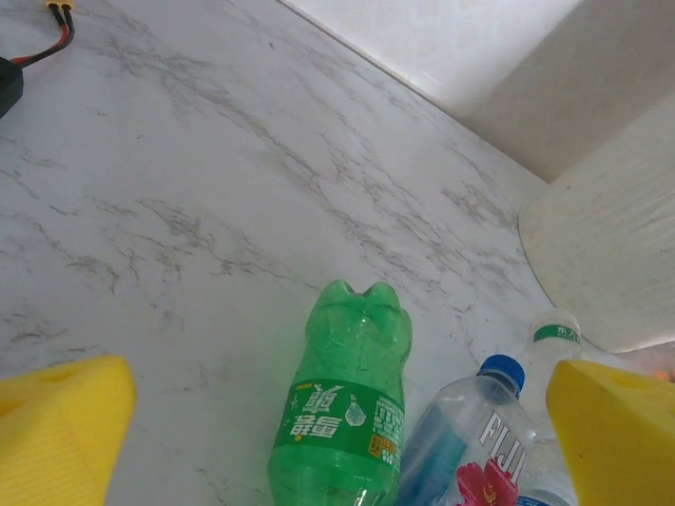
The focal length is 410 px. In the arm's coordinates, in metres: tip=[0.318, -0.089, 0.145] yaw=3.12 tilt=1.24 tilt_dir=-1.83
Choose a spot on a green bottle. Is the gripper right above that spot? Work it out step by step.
Green bottle: at (343, 422)
Spot straight below the gripper: (174, 465)
Gap right in the picture ≈ 0.052 m
Gap up in the picture ≈ 0.015 m
Picture right, in the arm's axes = (cos(yaw), sin(yaw)) = (cos(3.12), sin(3.12)) = (-1.000, 0.022)
Picture up, in the arm's axes = (-sin(yaw), cos(yaw)) = (-0.022, -1.000)
Move = gap right × picture right + gap up × picture up = 0.052 × (-1.000, 0.022) + 0.015 × (-0.022, -1.000) = (-0.052, -0.014) m
New position = tip + move = (0.318, -0.089) + (-0.052, -0.014) = (0.266, -0.103) m
Distance to move = √((-0.052)² + (-0.014)²) = 0.054 m
Lined up (within 0.02 m)? 0.054 ≥ 0.02, so no
